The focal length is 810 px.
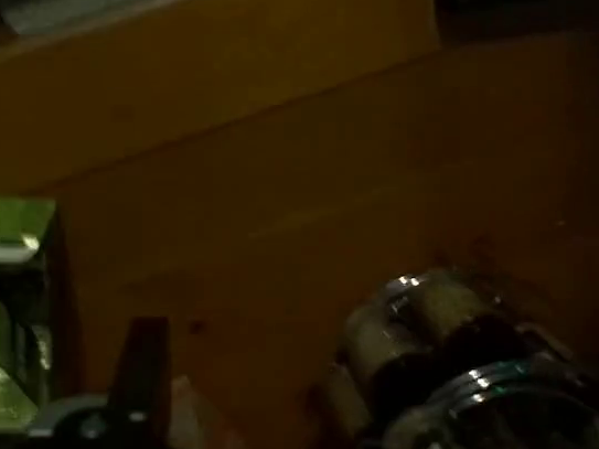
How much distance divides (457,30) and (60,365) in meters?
0.331

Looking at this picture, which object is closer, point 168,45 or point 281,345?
point 168,45

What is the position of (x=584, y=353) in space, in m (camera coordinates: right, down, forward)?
(0.211, 0.097, 0.621)

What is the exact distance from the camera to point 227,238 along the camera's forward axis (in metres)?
0.536

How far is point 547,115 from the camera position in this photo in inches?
21.46

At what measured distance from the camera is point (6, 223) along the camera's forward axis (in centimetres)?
45.5

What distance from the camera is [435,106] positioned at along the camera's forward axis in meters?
0.529

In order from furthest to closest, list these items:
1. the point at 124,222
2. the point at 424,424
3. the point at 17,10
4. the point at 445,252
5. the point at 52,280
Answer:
the point at 17,10
the point at 445,252
the point at 124,222
the point at 52,280
the point at 424,424

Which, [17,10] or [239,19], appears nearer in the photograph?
[239,19]

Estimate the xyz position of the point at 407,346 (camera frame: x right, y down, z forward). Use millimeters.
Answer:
(63, 73, 486)

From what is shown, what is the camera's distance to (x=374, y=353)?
1.602 ft

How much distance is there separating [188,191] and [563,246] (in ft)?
0.871

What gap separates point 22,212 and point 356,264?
225 mm

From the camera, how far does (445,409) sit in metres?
0.422

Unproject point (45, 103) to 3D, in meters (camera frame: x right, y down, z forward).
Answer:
(-0.155, -0.074, 0.485)

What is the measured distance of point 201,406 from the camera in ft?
1.824

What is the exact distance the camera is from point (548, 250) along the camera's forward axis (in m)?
0.582

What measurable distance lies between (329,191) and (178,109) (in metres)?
0.113

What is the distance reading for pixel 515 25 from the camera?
519 mm

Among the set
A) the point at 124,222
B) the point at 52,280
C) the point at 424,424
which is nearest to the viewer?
the point at 424,424

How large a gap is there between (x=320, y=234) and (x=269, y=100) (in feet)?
0.322

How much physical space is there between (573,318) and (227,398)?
0.259m
